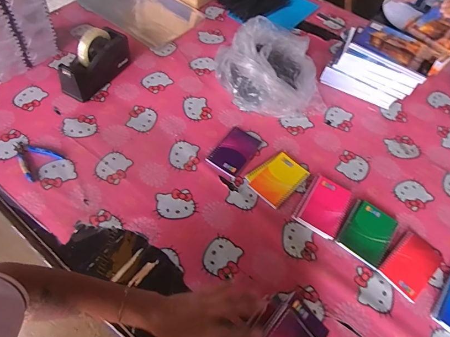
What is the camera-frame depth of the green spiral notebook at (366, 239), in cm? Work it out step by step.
Edges: (345, 220), (389, 247)
Real span parallel to the image plane: about 10.8 cm
Span in pixels = sqrt((389 - 345)^2 + (247 - 220)^2) = 52 px
Focal length: about 320 px
Distance = focal length * real span / span in pixels = 320 * 10.8 / 52 = 66.5 cm
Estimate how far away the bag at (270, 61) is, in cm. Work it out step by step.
Edges: (214, 68), (316, 69)
Real span parallel to the image plane: about 26.6 cm
Span in pixels = sqrt((316 - 214)^2 + (69 - 68)^2) = 102 px
Distance = focal length * real span / span in pixels = 320 * 26.6 / 102 = 83.5 cm
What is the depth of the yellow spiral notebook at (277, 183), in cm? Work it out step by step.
Edges: (293, 160), (258, 196)
Real span parallel to the image plane: about 11.4 cm
Span in pixels = sqrt((293 - 258)^2 + (196 - 160)^2) = 50 px
Distance = focal length * real span / span in pixels = 320 * 11.4 / 50 = 73.0 cm
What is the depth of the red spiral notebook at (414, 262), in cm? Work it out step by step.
Edges: (430, 245), (395, 288)
Real span parallel to the image plane: about 11.2 cm
Span in pixels = sqrt((430 - 395)^2 + (288 - 245)^2) = 55 px
Distance = focal length * real span / span in pixels = 320 * 11.2 / 55 = 65.2 cm
